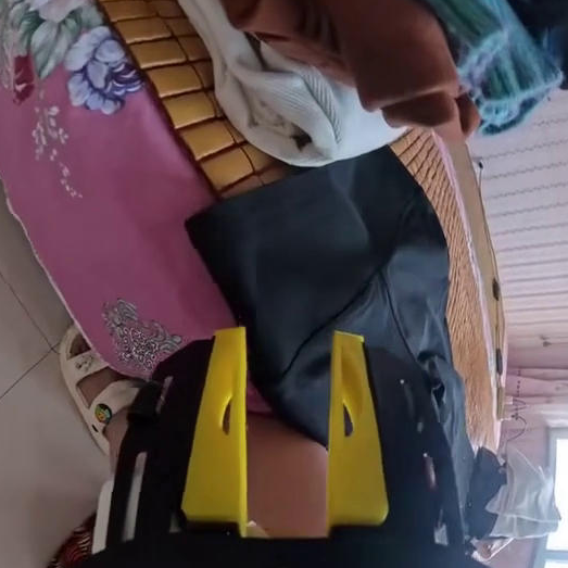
Q: please estimate depth for pixel [58, 343]
A: About 54.0 cm.
Q: What's the range from the camera to pixel [502, 513]?
A: About 65.8 cm.
Q: Which one is less deep in the scene, pixel [49, 504] or pixel [237, 240]?
A: Pixel [237, 240].
Q: Work out whether pixel [550, 452] or pixel [311, 336] is the more distant one.
A: Pixel [550, 452].
Q: Find the depth of pixel [440, 73].
A: About 9.7 cm.
Q: what's the real distance pixel [58, 343] to pixel [237, 240]
A: About 58.0 cm.
